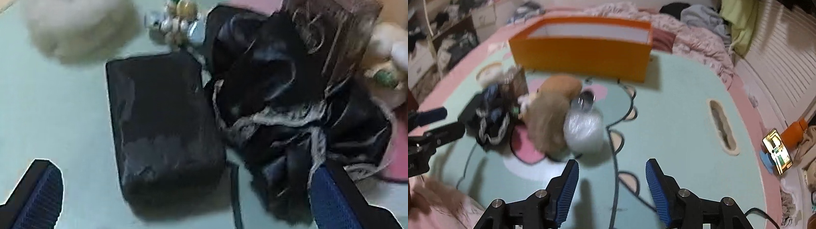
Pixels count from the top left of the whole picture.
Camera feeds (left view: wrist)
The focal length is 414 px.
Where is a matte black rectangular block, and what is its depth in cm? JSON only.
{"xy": [163, 131], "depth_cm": 14.6}
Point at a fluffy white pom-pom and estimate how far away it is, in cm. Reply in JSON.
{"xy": [80, 14], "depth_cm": 18.7}
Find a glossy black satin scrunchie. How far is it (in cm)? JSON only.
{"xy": [287, 108], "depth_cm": 14.5}
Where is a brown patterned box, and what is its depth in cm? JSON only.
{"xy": [331, 21], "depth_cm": 15.7}
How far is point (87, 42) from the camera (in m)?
0.196
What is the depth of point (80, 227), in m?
0.148
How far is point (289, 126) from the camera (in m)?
0.143
